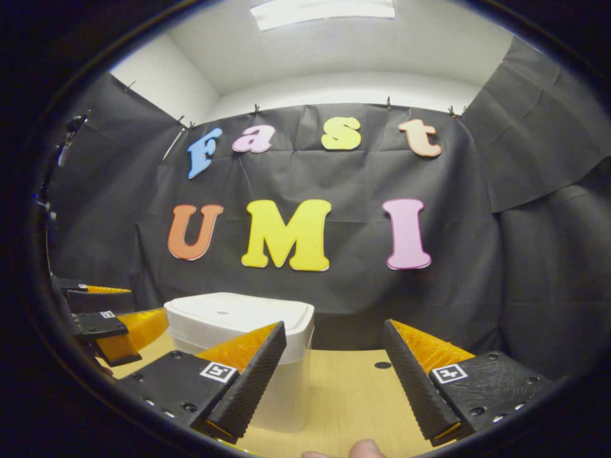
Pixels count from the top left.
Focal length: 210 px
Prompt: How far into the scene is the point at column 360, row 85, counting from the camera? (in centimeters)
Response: Looks like 136.8 cm.

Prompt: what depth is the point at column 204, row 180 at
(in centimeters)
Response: Maybe 96.7 cm.

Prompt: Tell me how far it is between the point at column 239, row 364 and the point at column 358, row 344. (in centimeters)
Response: Straight line: 72.3 cm.

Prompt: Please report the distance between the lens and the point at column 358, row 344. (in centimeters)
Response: The camera is 63.1 cm from the point at column 358, row 344.

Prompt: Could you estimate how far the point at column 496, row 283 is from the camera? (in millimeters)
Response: Looks like 506 mm.

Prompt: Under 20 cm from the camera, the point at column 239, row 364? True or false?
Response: true

